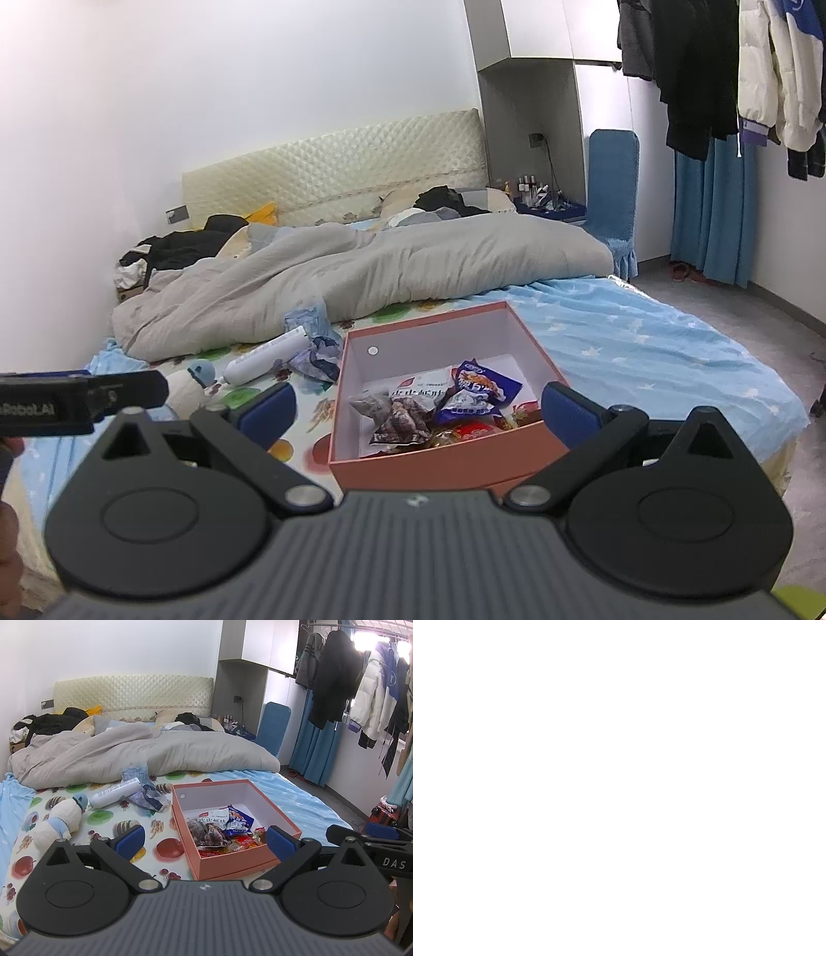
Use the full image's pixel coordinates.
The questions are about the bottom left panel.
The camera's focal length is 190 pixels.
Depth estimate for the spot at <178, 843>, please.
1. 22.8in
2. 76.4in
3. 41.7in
1

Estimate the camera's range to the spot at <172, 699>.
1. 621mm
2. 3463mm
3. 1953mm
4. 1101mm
3

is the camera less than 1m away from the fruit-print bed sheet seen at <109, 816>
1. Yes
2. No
1

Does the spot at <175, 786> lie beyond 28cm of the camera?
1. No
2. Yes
2

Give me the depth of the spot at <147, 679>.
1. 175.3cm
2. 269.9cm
1

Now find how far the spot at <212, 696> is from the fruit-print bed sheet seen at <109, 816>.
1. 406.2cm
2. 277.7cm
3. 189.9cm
3

